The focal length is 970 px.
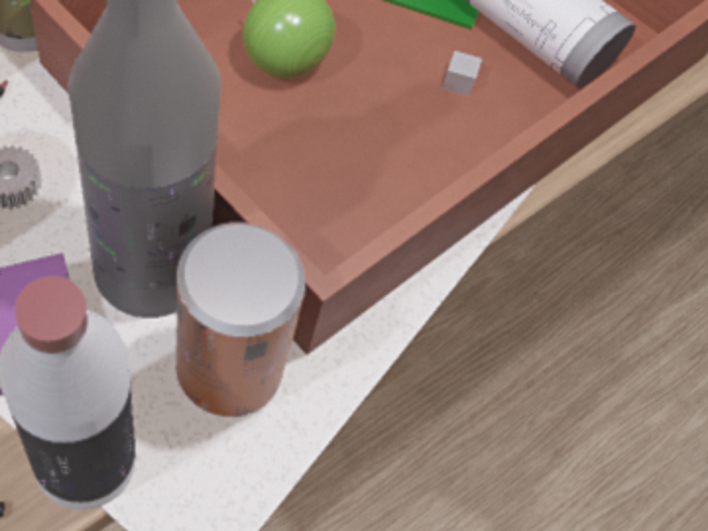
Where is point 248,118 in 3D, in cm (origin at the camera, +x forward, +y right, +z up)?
(69.6, -7.5, 10.5)

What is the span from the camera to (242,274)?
0.498 metres

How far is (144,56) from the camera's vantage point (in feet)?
1.386

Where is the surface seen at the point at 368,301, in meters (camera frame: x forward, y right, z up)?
(0.624, 0.008, -0.023)

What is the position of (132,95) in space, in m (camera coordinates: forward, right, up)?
(0.434, -0.100, 0.078)

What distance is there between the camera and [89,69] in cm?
43.8

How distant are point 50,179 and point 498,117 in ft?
1.062

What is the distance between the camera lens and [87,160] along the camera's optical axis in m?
0.479

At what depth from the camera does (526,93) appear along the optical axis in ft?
2.444

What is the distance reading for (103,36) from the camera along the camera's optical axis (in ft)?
1.392

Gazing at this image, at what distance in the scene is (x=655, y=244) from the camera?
1.527m

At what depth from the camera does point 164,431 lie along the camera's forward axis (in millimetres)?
576

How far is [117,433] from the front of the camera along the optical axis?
0.472 m
